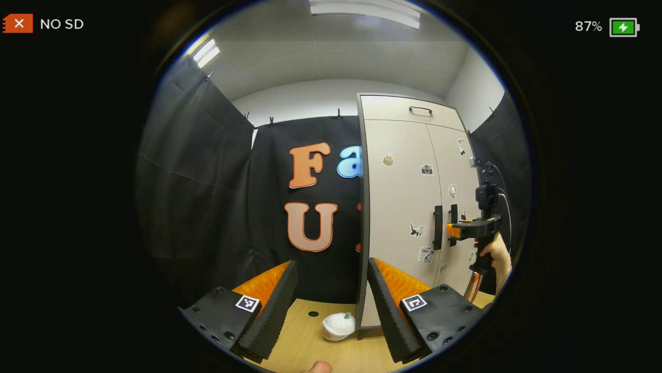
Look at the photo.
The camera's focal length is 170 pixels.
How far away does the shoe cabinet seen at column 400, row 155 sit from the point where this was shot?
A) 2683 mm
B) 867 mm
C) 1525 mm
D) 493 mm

D

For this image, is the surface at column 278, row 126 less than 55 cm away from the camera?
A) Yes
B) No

B

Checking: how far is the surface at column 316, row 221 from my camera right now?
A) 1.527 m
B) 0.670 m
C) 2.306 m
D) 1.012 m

D

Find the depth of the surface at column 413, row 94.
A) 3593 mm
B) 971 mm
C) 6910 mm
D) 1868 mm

D

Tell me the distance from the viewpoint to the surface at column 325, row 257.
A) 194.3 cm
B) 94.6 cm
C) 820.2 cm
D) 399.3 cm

B

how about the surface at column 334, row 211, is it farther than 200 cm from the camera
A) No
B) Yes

A

